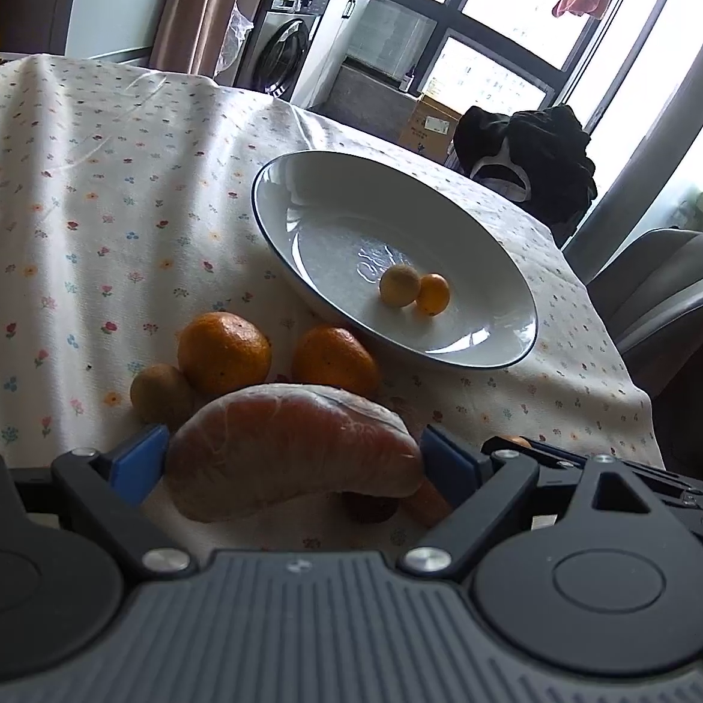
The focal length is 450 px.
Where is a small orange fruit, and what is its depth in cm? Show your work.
Position in the image: (224, 354)
Endpoints: (179, 365), (265, 338)
Apparent span = sqrt((265 - 179)^2 + (365 - 338)^2) = 90 px
Physical span: about 3.9 cm
Depth = focal length * physical span / apparent span = 450 * 3.9 / 90 = 19.5 cm
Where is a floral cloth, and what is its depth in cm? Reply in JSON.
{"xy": [24, 246], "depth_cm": 20.3}
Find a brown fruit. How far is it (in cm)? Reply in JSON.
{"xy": [160, 395], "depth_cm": 16.8}
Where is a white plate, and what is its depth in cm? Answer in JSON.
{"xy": [337, 216], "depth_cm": 32.4}
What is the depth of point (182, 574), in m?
0.057
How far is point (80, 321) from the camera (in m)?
0.198
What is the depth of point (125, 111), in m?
0.355
